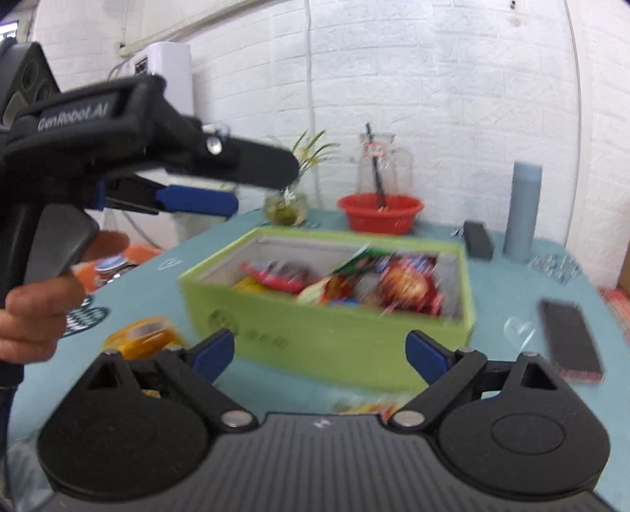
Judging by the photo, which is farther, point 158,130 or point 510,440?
point 158,130

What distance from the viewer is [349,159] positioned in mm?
712

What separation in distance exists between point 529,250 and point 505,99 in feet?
1.12

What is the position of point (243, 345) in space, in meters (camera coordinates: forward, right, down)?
(0.290, -0.085, 0.088)

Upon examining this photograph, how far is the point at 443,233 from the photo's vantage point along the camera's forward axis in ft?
2.01

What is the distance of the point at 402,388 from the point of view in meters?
0.23

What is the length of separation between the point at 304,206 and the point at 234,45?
1.876 feet

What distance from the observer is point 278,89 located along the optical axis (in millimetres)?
701

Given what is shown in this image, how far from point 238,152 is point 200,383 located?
82 mm

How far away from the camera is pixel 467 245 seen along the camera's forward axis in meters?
0.52

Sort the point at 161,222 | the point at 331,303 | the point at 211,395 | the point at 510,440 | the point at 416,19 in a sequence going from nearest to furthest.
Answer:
the point at 510,440 < the point at 211,395 < the point at 331,303 < the point at 416,19 < the point at 161,222

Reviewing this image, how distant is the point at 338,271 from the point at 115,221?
3.446 feet

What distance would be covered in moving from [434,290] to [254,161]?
193 mm

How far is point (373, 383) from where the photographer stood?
241 mm

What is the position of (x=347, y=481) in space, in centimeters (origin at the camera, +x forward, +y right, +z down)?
(3.9, 0.4, 3.7)

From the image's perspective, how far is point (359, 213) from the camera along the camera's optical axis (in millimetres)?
567

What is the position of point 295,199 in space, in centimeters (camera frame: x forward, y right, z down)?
(68.1, -6.9, -14.5)

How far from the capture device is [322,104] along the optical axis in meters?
0.68

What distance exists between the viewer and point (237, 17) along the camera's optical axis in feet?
2.09

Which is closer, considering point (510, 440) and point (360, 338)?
point (510, 440)

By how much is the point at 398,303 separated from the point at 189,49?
36.11 inches

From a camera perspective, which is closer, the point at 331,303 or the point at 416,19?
the point at 331,303

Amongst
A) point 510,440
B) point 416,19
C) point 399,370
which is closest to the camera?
point 510,440
